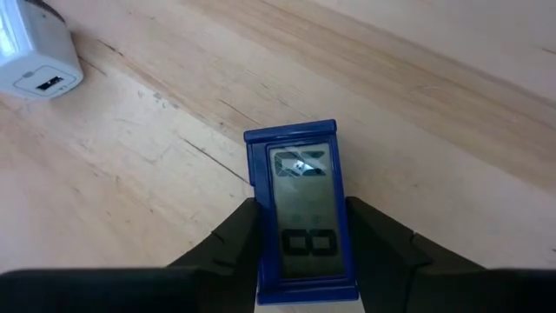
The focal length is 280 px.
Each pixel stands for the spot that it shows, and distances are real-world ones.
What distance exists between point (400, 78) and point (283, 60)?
48mm

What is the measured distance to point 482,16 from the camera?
110mm

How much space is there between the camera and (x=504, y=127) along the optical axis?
0.103m

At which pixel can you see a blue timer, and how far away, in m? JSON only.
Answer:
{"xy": [299, 209], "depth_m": 0.092}

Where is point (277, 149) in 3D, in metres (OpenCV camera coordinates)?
(-0.001, -0.003, 0.096)

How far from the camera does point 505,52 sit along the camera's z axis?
10.7 cm

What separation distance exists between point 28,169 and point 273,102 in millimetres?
117

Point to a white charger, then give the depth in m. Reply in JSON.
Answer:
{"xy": [31, 60], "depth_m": 0.110}

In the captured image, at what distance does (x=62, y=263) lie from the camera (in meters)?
0.119

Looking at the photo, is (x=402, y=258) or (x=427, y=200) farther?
(x=427, y=200)

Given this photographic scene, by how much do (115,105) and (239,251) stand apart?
0.101 metres

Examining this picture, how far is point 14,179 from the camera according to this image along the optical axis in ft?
0.420

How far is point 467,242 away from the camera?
3.89 inches

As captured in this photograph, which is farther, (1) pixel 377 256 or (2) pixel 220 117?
(2) pixel 220 117

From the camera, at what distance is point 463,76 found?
0.353 feet

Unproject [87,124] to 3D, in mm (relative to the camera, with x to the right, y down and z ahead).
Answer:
(-88, -16, 127)

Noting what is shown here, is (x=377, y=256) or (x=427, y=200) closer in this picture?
(x=377, y=256)

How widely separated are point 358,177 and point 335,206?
0.072ft

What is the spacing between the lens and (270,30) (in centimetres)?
12.1
